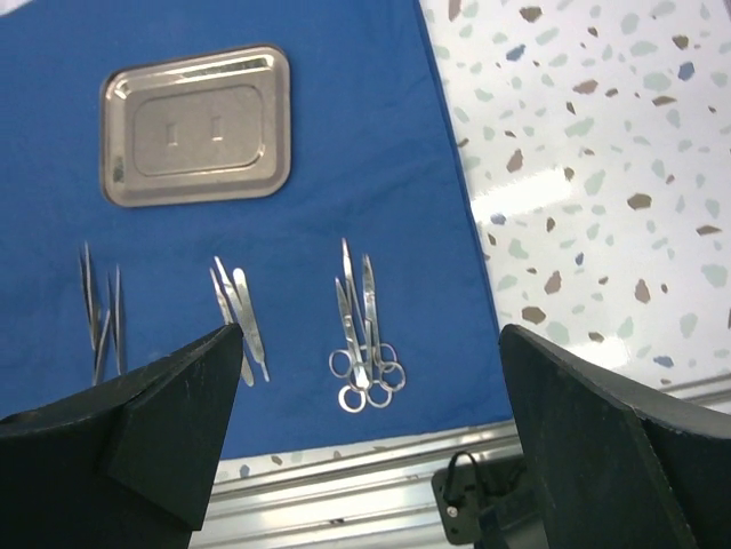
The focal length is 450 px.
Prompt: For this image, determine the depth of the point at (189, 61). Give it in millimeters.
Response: 508 mm

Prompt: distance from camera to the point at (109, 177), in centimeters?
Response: 53.2 cm

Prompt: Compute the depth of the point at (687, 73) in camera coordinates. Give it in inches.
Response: 15.2 in

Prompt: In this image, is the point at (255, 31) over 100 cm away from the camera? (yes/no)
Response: no

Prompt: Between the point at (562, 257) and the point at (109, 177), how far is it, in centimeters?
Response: 51.5 cm

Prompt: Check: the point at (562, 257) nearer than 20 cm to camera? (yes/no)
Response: no

